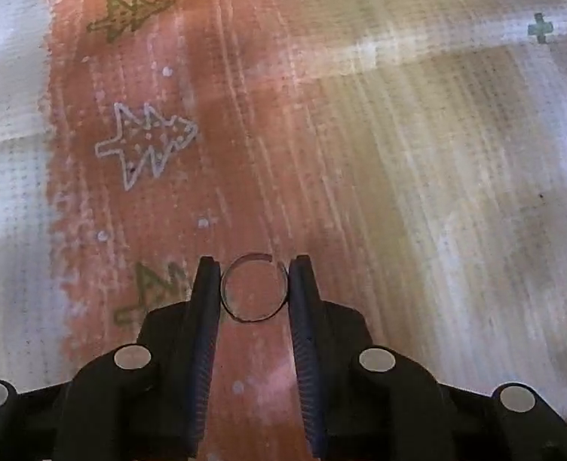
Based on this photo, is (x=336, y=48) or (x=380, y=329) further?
(x=336, y=48)

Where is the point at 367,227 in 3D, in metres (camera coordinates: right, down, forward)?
(0.031, -0.001, 0.169)

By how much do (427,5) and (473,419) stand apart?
0.182m

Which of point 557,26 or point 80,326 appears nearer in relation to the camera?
point 80,326

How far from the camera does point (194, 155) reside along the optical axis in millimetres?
172

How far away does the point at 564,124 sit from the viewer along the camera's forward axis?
180mm

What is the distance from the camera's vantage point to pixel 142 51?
0.592 ft

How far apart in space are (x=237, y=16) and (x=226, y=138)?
0.058m

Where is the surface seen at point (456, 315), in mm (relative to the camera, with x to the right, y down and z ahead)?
(64, 33, 162)

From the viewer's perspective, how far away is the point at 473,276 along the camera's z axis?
0.166 metres

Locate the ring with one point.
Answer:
[255,298]

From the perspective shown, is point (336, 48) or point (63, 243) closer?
point (63, 243)

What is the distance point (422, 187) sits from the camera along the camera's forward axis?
17.3 centimetres

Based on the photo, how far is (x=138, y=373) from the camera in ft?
0.243

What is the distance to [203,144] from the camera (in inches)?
6.83

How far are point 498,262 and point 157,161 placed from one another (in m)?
0.138

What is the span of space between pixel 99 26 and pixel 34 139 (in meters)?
0.061

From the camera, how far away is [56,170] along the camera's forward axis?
0.544 feet
